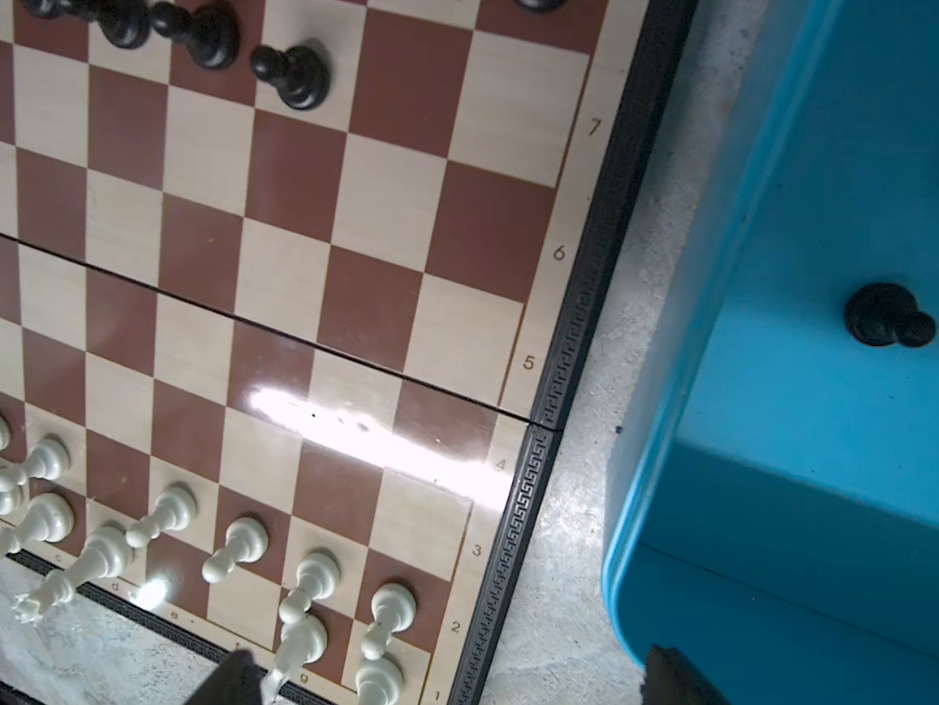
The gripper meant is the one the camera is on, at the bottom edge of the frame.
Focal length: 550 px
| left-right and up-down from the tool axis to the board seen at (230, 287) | left: 71 millimetres and up: 27 millimetres |
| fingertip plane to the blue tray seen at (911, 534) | 58 millimetres |
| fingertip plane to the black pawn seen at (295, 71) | 105 millimetres |
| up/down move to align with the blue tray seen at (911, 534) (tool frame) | down: 24 millimetres |
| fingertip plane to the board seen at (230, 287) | 114 millimetres |
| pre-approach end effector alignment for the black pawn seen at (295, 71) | left: 40 millimetres and up: 88 millimetres |
